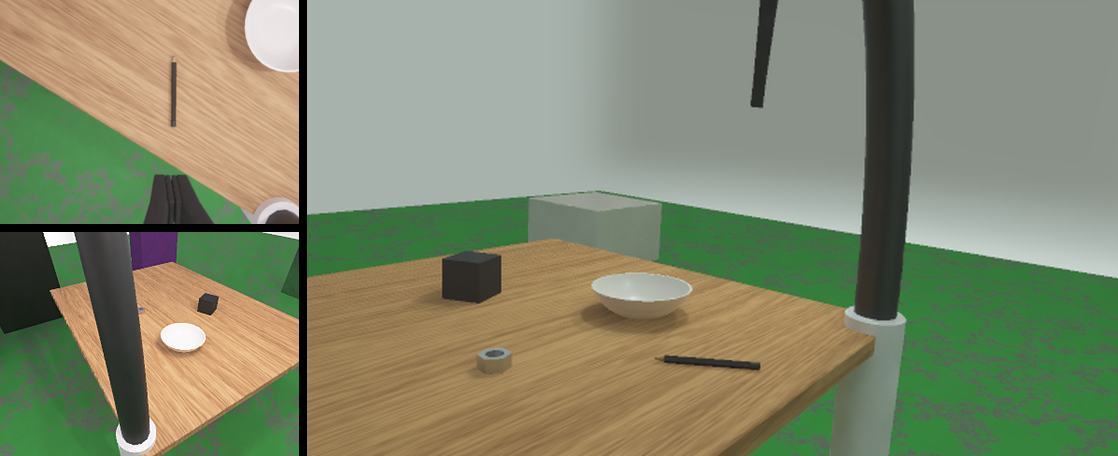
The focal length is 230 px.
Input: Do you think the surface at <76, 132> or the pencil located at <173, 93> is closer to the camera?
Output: Between the pencil located at <173, 93> and the surface at <76, 132>, the nearer to the camera turns out to be the pencil located at <173, 93>.
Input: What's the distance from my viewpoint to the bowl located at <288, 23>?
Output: Along the camera's viewing axis, the bowl located at <288, 23> is 0.399 m out.
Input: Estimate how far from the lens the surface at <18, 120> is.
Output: The scene depth at the surface at <18, 120> is 1.079 m.
